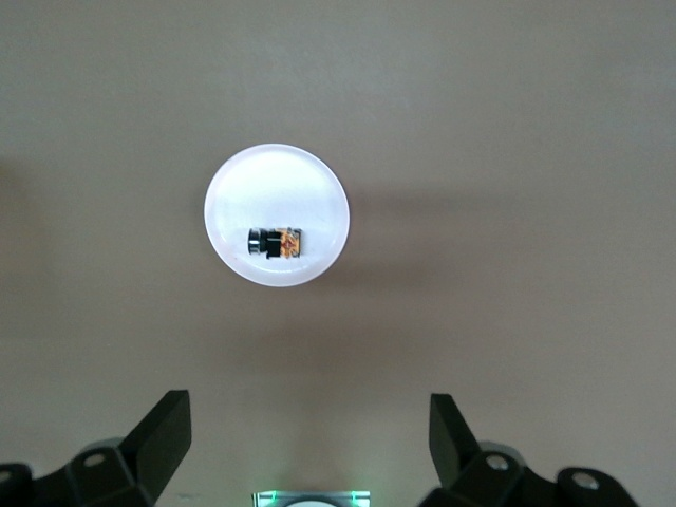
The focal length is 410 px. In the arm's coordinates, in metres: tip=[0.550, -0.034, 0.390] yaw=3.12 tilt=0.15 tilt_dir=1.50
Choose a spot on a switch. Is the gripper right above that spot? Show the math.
Switch: pixel (276, 243)
Where the gripper would land: (331, 223)
Gap right in the picture ≈ -0.070 m
Gap up in the picture ≈ -0.021 m
Picture right, in the arm's axes = (cos(yaw), sin(yaw)) = (cos(3.12), sin(3.12)) = (-1.000, 0.022)
Picture up, in the arm's axes = (-sin(yaw), cos(yaw)) = (-0.022, -1.000)
Move = gap right × picture right + gap up × picture up = -0.070 × (-1.000, 0.022) + (-0.021) × (-0.022, -1.000) = (0.070, 0.019) m
Target = tip + move = (0.550, -0.034) + (0.070, 0.019) = (0.620, -0.015) m
Length of the move = √(0.070² + 0.019²) = 0.073 m
Lined up (within 0.02 m)? 0.073 ≥ 0.02, so no
